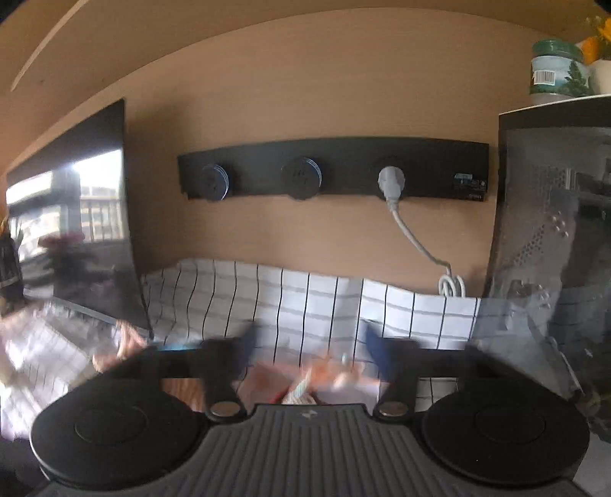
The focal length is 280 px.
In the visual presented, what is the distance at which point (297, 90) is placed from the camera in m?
0.37

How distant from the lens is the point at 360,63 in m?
0.33

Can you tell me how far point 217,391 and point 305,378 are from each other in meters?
0.38

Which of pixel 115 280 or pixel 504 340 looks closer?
pixel 504 340

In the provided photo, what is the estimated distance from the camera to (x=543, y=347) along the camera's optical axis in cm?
17.8

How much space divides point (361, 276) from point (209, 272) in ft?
0.96

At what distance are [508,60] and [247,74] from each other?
1.342 ft

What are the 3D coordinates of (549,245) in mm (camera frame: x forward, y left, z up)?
(185, -209, 17)

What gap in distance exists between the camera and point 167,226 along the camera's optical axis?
529 millimetres

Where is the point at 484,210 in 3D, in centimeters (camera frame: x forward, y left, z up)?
(34.0, -24.0, 7.5)

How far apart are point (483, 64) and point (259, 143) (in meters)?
0.36

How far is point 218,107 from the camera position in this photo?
1.349 ft

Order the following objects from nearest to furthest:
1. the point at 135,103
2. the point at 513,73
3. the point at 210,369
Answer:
the point at 210,369, the point at 513,73, the point at 135,103

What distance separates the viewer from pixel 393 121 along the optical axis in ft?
1.13

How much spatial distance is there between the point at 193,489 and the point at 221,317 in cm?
50.8

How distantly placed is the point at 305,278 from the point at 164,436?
0.43 m

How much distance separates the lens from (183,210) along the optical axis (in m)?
0.50

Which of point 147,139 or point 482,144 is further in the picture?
point 147,139

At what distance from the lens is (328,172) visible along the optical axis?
1.276ft

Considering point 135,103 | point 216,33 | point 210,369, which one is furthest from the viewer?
point 135,103

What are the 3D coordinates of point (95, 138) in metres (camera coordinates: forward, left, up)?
(0.332, 0.360, 0.209)

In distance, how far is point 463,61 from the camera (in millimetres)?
279

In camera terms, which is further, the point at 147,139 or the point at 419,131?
the point at 147,139
